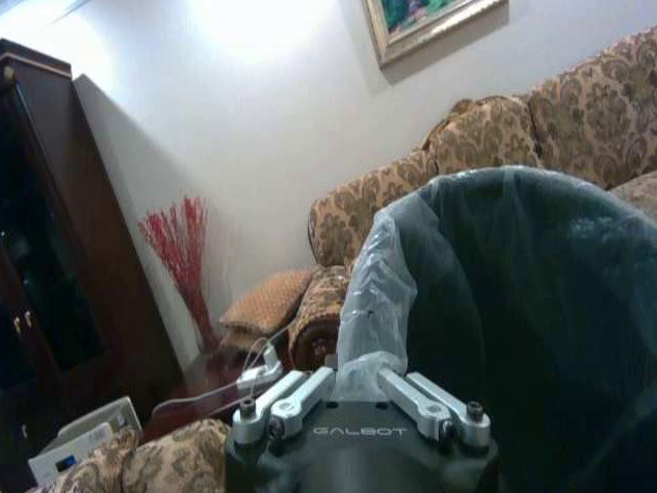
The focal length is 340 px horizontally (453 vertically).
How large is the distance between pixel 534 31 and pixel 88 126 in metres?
2.86

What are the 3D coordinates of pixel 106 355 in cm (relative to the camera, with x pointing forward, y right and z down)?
(198.7, -130.4, 47.9)

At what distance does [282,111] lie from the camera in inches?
86.07

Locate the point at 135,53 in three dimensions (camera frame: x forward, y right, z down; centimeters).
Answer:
(218.2, -123.6, -92.7)

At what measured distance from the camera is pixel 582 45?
6.735 ft

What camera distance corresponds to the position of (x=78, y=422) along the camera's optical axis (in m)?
1.85

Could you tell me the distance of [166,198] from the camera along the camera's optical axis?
7.510ft

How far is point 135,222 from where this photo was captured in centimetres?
231.8

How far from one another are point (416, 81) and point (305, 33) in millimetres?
730

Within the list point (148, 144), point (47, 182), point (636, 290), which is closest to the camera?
point (636, 290)

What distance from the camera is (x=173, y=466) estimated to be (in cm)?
91.3

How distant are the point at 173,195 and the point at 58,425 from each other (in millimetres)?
1253

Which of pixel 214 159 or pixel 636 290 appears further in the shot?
pixel 214 159

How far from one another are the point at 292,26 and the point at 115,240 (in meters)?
1.51

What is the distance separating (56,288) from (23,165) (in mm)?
528

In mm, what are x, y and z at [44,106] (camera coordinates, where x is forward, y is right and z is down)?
(1919, -1600, -590)

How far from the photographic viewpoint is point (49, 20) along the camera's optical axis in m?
2.18

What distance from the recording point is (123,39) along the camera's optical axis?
7.132 ft

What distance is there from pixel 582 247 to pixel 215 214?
225.4 centimetres

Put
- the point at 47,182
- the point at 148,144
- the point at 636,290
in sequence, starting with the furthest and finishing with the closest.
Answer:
the point at 148,144 → the point at 47,182 → the point at 636,290

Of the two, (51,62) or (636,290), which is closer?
(636,290)

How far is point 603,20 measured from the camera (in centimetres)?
203.1
